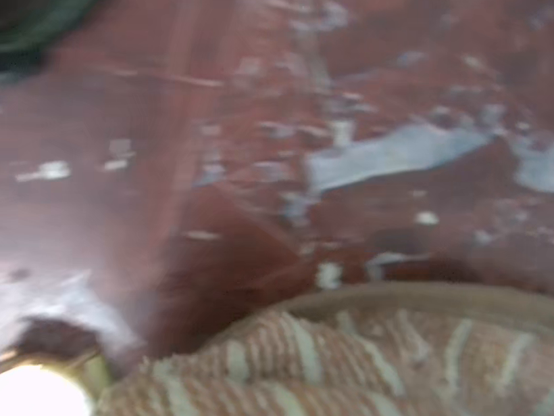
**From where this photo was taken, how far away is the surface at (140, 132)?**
0.095 metres.

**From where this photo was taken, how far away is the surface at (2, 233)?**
0.094 metres.

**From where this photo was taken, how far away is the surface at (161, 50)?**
0.092 metres.

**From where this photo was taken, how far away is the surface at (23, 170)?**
0.092 metres.

